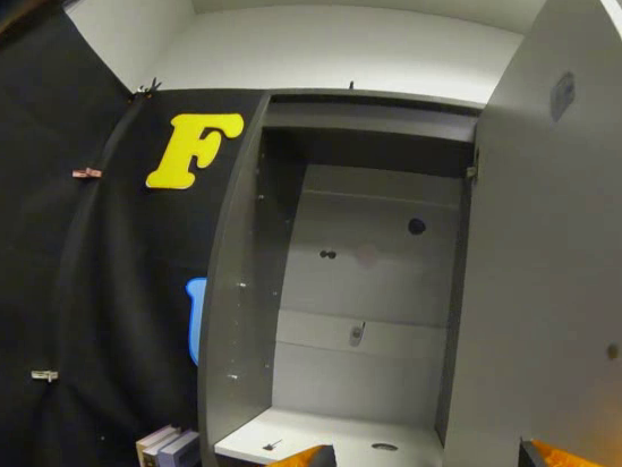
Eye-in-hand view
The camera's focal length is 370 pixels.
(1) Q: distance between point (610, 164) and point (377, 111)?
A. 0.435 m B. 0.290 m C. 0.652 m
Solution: A
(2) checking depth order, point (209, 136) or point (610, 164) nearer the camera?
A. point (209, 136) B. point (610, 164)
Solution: B
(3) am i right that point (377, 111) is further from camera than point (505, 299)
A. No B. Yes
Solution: B
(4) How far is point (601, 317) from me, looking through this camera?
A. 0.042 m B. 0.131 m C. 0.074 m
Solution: B
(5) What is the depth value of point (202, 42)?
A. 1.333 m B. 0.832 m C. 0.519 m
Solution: A
